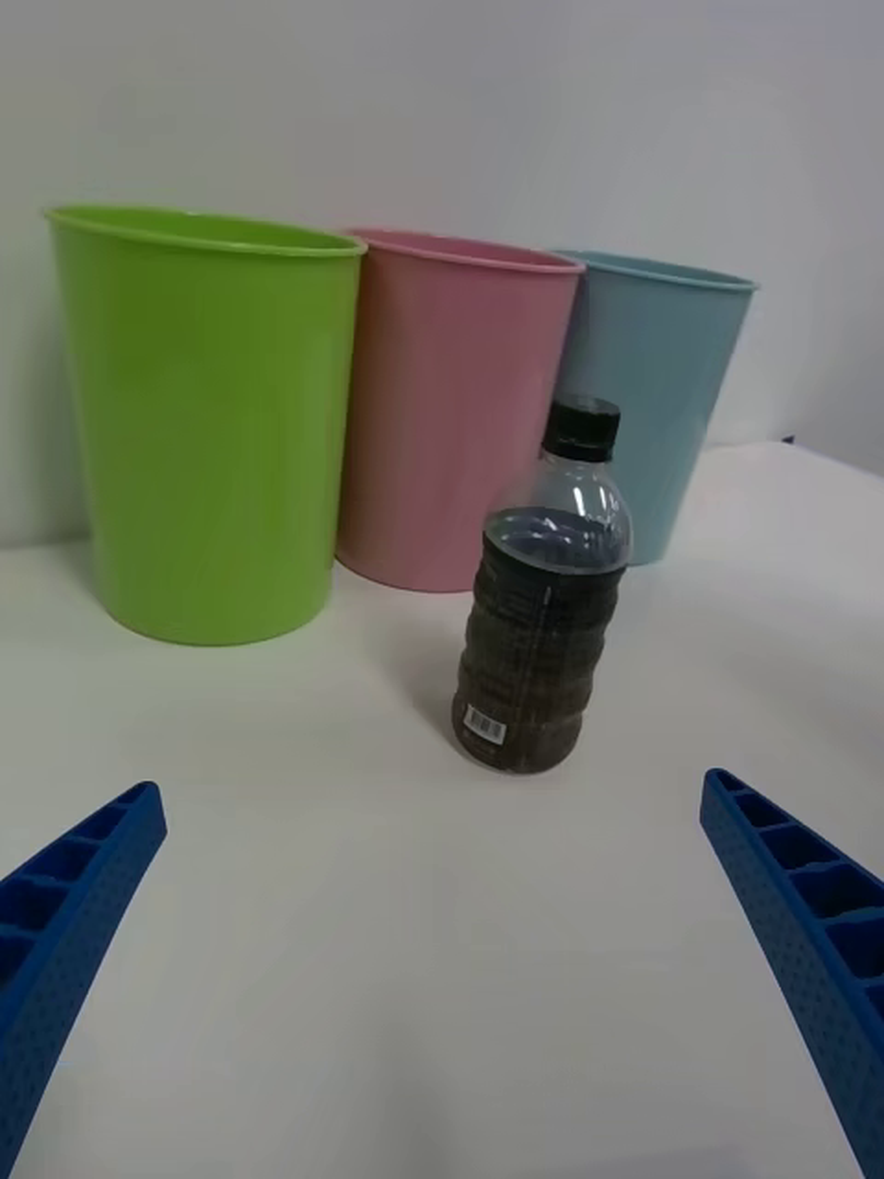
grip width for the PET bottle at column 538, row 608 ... 6.6 centimetres.
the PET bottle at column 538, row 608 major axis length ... 18.5 centimetres.
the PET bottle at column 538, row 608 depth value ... 32.2 centimetres.
